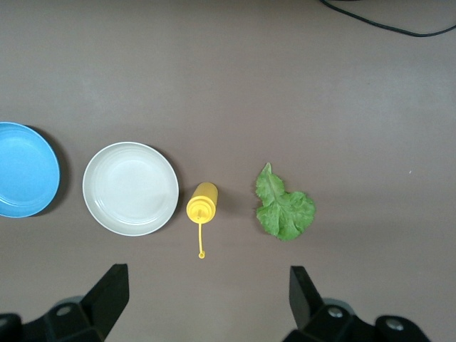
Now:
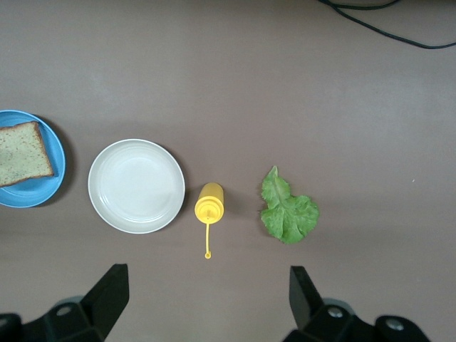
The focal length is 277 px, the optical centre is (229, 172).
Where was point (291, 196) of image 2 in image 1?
[285, 192]
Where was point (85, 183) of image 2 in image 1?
[80, 188]
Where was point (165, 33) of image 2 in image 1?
[152, 35]
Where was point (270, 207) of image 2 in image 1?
[265, 205]
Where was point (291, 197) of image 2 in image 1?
[285, 194]
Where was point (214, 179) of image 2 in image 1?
[208, 179]
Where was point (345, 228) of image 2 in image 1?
[342, 223]
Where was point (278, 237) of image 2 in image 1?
[275, 234]
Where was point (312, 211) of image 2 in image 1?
[308, 207]
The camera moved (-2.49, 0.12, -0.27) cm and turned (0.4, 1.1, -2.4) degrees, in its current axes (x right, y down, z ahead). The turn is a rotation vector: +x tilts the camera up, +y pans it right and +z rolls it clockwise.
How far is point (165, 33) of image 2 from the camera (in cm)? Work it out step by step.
In image 1: (152, 35)
Lens distortion: small
Corrected for the turn = (152, 35) rotated by (-0.4, -1.1, 2.4) degrees = (152, 33)
Parallax in x = 152 - 165 = -13 px
Pixels from centre = 152 - 229 = -77 px
Depth = (focal length * move right - pixels from centre * move ahead) / parallax = (277 * (-2.49) - (-77) * (-0.27)) / (-13) = (-689.73 - 20.79) / (-13) = -710.52 / (-13) = 54.7 cm
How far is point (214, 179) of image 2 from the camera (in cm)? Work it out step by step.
In image 1: (208, 179)
Lens distortion: small
Corrected for the turn = (208, 179) rotated by (-0.4, -1.1, 2.4) degrees = (202, 180)
Parallax in x = 202 - 214 = -12 px
Pixels from centre = 202 - 229 = -27 px
Depth = (focal length * move right - pixels from centre * move ahead) / parallax = (277 * (-2.49) - (-27) * (-0.27)) / (-12) = (-689.73 - 7.29) / (-12) = -697.02 / (-12) = 58.1 cm
